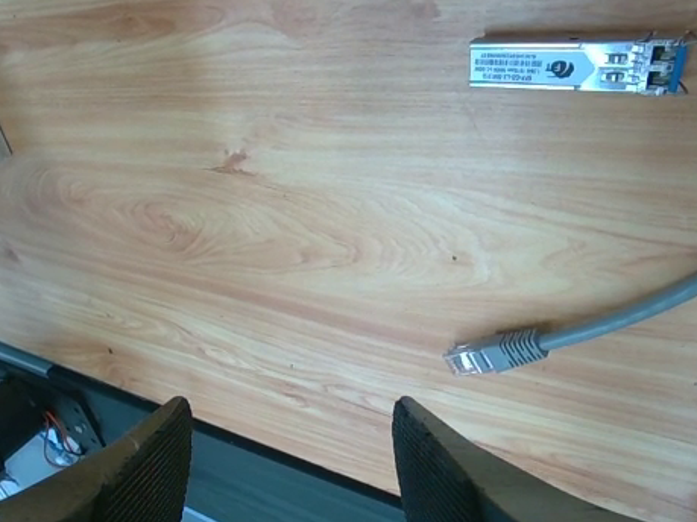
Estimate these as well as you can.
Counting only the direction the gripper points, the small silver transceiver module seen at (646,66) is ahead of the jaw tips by 6.9 cm.
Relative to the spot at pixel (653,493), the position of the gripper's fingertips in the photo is higher.
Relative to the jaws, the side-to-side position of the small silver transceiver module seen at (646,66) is 9.2 cm to the right.
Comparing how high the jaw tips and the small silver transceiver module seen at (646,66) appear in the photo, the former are lower.
